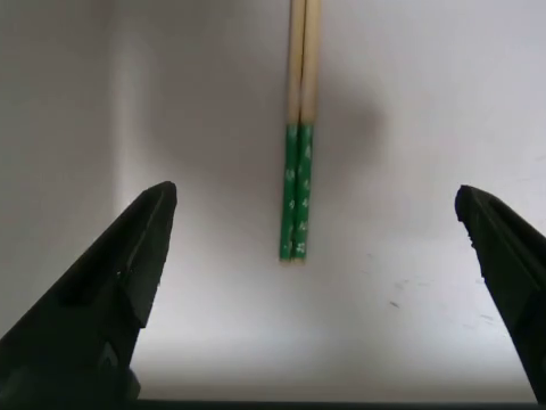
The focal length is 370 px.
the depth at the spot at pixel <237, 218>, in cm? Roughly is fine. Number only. 21
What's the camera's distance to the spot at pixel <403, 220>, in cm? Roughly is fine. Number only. 21
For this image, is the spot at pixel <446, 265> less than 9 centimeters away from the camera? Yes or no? No.
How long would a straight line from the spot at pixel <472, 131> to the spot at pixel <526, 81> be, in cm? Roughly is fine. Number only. 4
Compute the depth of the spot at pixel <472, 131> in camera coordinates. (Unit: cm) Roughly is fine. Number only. 20
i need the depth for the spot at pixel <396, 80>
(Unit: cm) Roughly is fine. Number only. 20
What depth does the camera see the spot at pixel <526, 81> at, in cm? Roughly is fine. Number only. 20
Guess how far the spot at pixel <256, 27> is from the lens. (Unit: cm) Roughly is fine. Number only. 20
